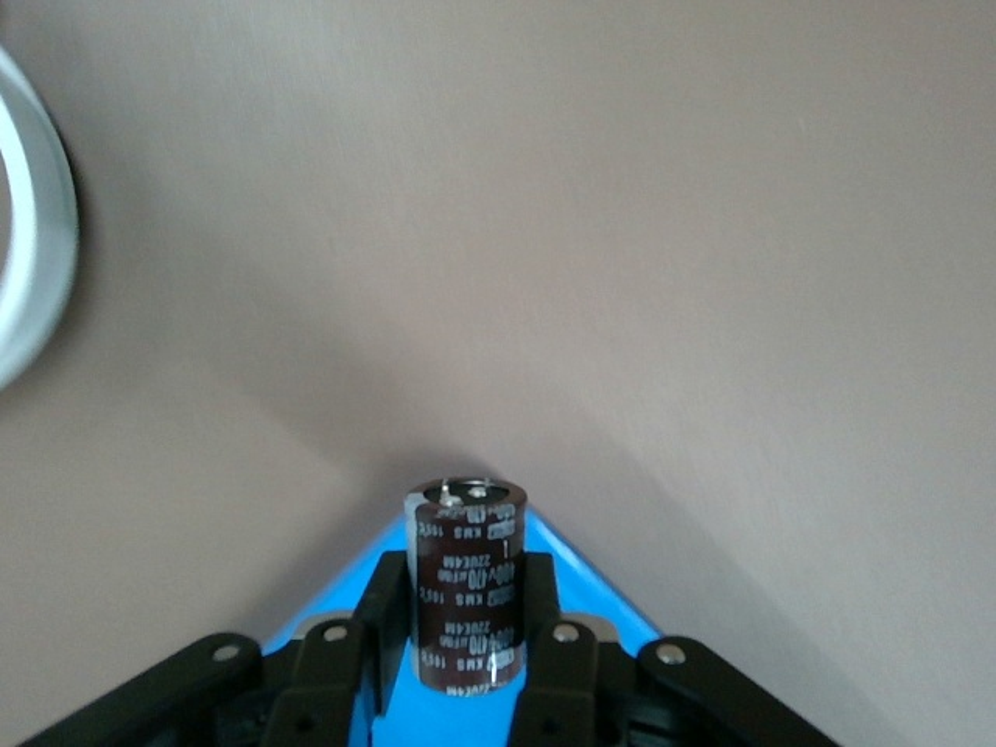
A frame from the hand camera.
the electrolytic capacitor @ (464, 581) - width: 27 millimetres
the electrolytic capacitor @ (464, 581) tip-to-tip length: 52 millimetres
